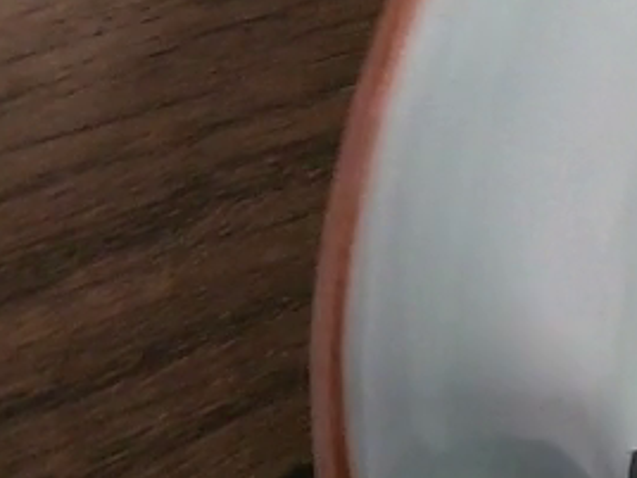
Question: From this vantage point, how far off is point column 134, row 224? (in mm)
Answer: 106

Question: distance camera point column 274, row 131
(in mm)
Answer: 111

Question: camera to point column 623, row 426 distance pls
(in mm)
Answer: 102

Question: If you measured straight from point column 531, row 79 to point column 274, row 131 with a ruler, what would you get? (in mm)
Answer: 30

